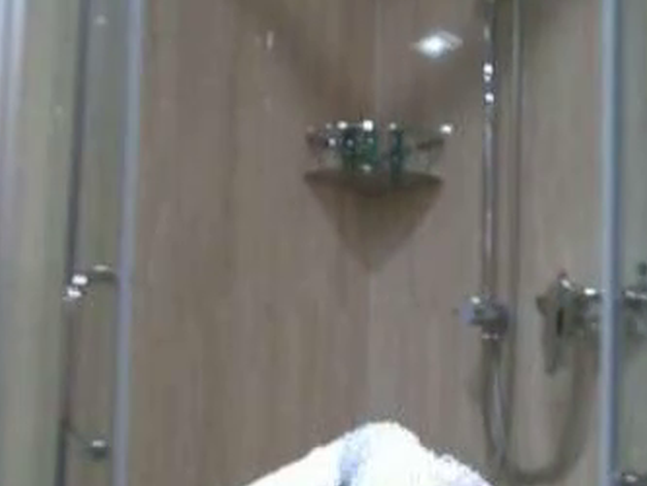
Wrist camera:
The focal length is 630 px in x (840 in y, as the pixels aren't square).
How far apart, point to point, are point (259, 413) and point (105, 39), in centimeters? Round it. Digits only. 73
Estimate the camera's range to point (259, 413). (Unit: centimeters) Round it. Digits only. 130
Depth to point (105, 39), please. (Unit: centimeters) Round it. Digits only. 73
